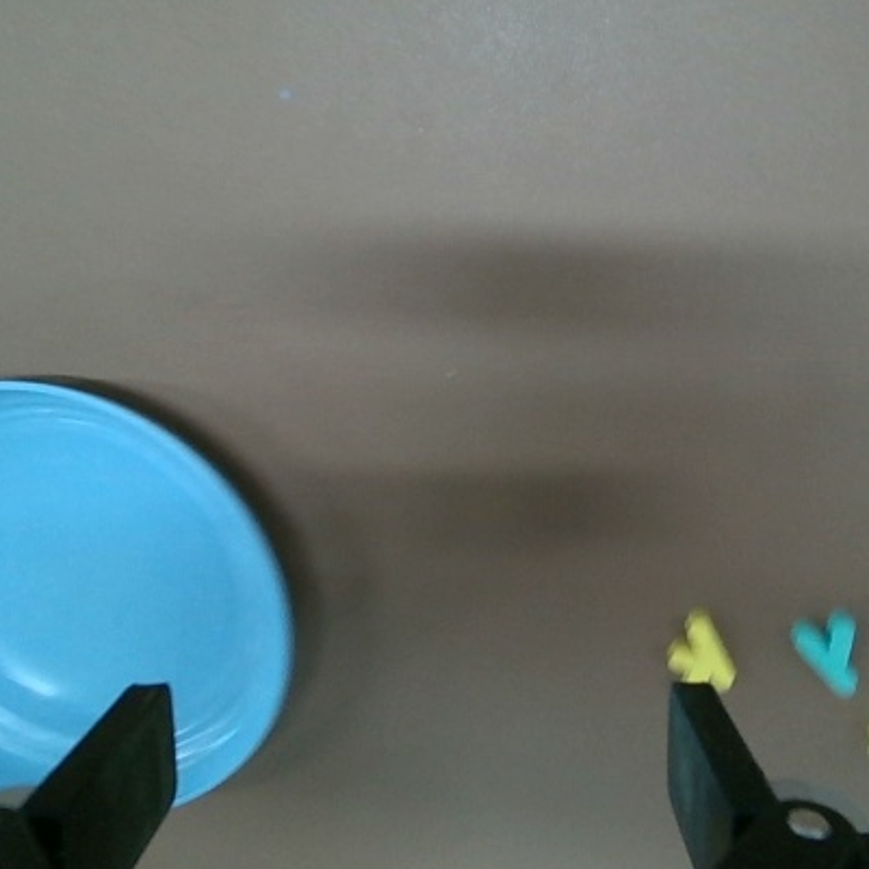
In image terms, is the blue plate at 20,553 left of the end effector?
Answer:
yes
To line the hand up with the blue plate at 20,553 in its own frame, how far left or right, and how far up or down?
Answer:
It's 18.2 centimetres left and 2.5 centimetres down.
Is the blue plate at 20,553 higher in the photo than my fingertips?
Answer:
Yes.
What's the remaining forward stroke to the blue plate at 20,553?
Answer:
18.5 centimetres ahead.
